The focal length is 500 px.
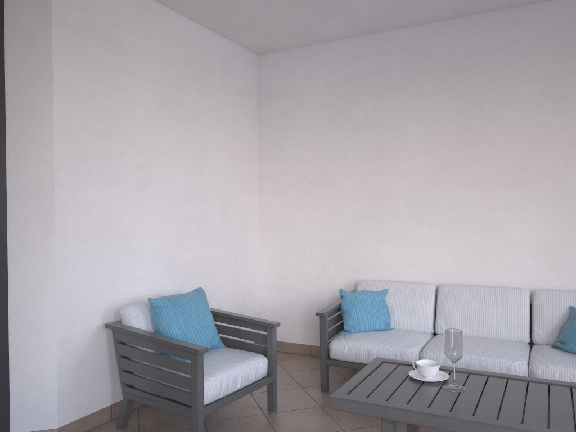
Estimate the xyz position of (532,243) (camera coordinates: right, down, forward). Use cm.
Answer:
(186, 21, 379)

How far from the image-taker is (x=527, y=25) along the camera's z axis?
3.79 m

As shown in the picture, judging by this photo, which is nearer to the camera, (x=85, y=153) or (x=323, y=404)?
(x=85, y=153)

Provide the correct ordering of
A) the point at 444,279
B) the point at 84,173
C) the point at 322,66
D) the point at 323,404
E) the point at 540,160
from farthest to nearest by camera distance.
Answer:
the point at 322,66 > the point at 444,279 > the point at 540,160 > the point at 323,404 > the point at 84,173

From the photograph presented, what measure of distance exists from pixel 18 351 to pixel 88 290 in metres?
0.50

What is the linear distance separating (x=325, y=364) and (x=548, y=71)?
275cm

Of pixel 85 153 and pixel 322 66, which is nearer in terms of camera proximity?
pixel 85 153

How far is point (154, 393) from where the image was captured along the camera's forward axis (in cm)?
294

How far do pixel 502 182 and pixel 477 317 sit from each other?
106cm

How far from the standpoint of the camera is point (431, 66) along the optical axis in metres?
4.13

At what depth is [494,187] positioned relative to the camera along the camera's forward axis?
3913 millimetres

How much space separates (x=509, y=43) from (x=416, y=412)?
9.84 ft

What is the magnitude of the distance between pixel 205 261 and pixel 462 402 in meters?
2.44

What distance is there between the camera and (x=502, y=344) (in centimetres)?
343

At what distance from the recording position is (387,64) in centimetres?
431

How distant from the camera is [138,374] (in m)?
3.08

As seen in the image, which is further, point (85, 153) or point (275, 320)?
point (275, 320)

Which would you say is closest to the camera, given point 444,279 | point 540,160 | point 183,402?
point 183,402

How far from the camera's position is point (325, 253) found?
15.1 ft

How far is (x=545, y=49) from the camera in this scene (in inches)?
147

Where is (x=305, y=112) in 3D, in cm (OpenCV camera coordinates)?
(16, -97, 468)

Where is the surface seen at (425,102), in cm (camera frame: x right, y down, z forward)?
(115, -95, 416)

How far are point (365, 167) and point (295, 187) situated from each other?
717 mm
